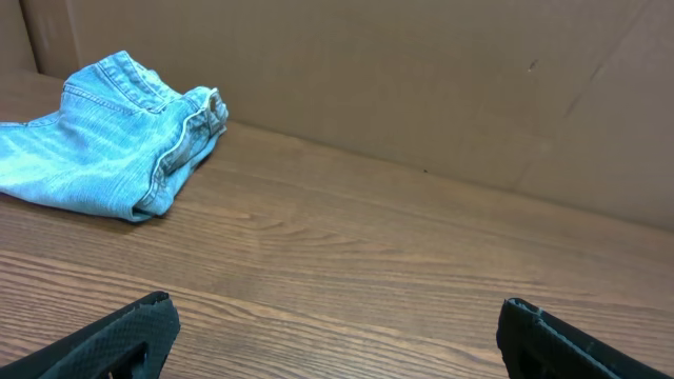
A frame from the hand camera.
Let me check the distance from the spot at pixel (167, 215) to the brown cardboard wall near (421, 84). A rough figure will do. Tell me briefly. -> 0.41 m
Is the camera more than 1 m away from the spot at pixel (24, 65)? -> No
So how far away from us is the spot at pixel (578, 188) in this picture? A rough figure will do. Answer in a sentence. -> It's about 0.64 m away.
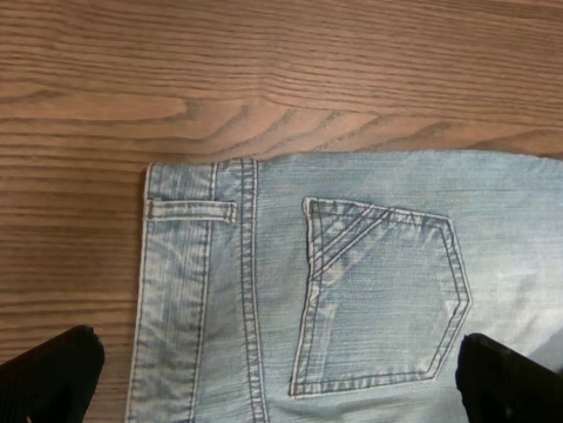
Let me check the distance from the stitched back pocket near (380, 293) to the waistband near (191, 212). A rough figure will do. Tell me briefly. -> 0.14 m
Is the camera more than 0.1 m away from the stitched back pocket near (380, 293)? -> Yes
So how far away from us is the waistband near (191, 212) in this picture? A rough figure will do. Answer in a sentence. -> It's about 0.24 m away.
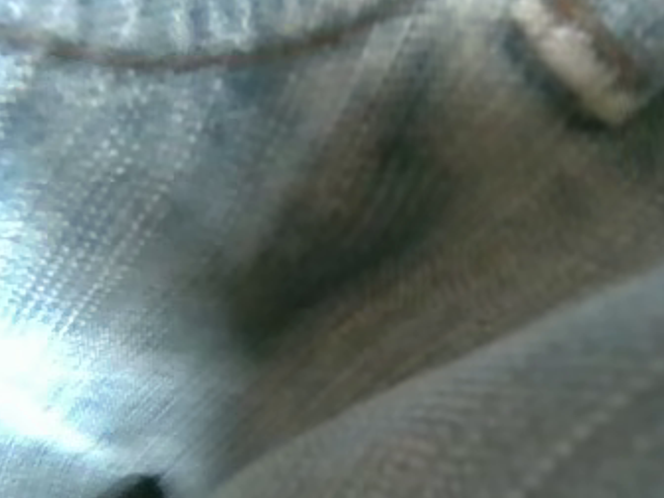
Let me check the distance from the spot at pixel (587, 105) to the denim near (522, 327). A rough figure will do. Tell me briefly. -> 0.04 m
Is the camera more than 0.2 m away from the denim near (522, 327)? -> No
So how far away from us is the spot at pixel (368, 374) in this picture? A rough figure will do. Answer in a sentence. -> It's about 0.10 m away.
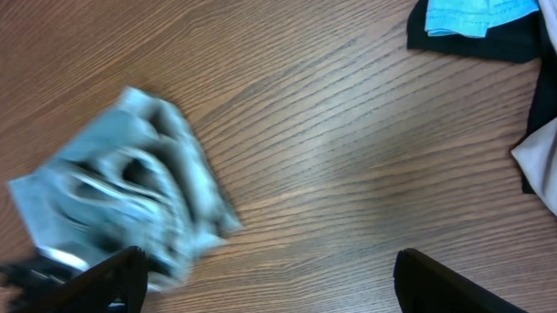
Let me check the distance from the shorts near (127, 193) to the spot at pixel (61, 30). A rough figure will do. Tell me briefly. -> 0.24 m
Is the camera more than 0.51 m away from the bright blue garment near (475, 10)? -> No
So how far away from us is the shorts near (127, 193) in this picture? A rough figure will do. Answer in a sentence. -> It's about 0.32 m away.
